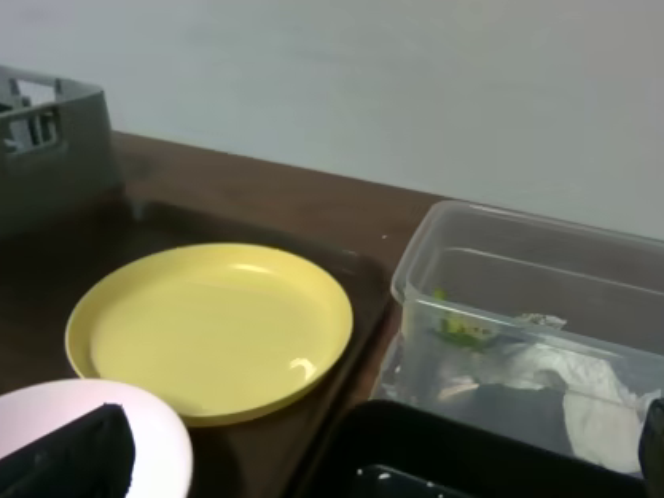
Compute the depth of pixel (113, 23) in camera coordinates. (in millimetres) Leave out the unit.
676
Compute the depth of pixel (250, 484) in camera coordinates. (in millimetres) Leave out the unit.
268
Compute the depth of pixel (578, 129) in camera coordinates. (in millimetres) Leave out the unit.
529
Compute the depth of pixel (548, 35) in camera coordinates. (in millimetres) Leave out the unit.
504
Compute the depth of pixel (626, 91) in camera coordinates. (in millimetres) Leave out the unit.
498
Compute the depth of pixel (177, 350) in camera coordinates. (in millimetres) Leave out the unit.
351
